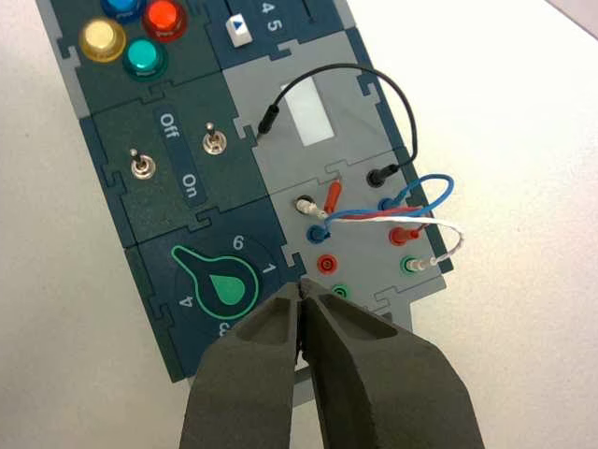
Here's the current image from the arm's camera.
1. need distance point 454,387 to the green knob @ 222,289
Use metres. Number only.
0.199
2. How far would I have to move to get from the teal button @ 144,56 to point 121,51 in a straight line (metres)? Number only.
0.022
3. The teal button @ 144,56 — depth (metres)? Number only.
0.273
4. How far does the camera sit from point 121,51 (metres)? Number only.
0.279
